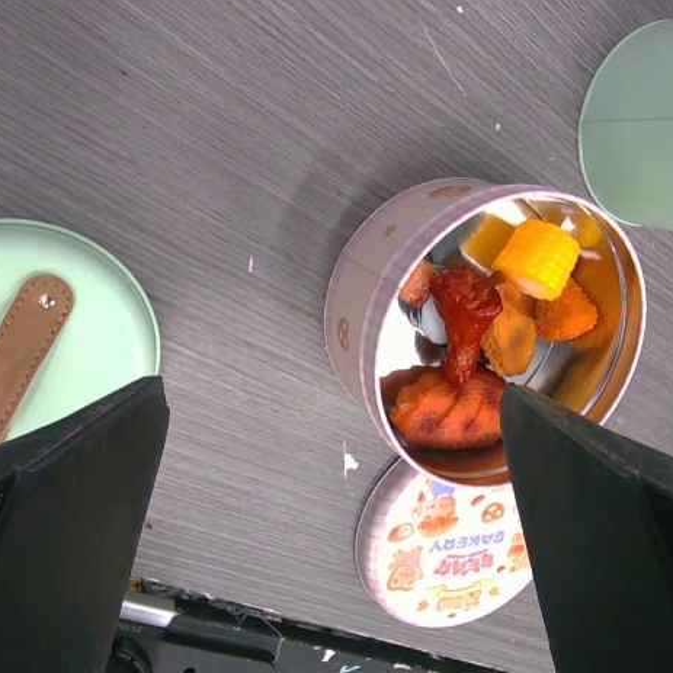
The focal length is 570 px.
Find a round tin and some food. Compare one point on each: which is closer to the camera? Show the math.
Round tin: at (442, 553), depth ≈ 32.9 cm
Food: at (564, 317), depth ≈ 27.7 cm
Compare the depths: 27.7 < 32.9
Closer to the camera: food
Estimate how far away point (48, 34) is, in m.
0.209
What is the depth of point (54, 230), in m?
0.224
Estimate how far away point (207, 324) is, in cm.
26.0
